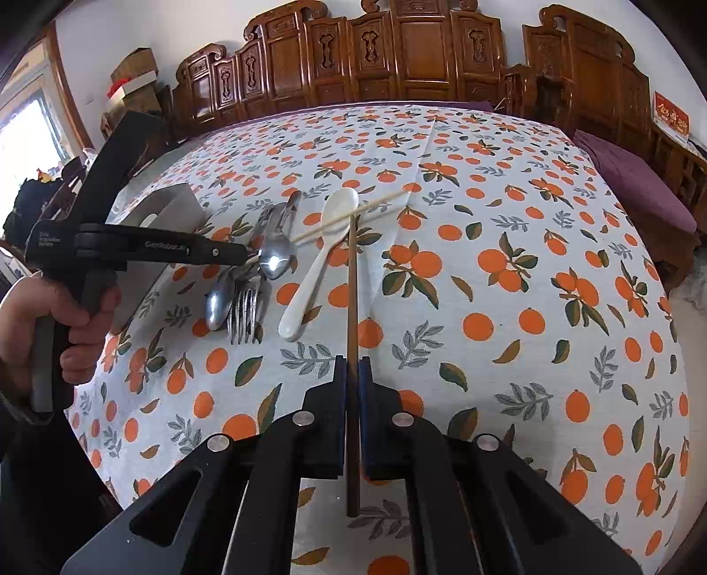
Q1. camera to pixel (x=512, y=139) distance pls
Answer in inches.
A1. Maybe 13.6 in.

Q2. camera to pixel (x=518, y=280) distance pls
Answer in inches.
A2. Maybe 7.1 in.

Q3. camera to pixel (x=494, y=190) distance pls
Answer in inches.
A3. Maybe 10.0 in.

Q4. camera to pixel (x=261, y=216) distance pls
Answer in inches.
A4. Maybe 11.1 in.

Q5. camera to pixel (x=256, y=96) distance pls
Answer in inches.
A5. Maybe 46.1 in.

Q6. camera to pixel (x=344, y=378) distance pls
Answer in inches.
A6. Maybe 4.0 in.

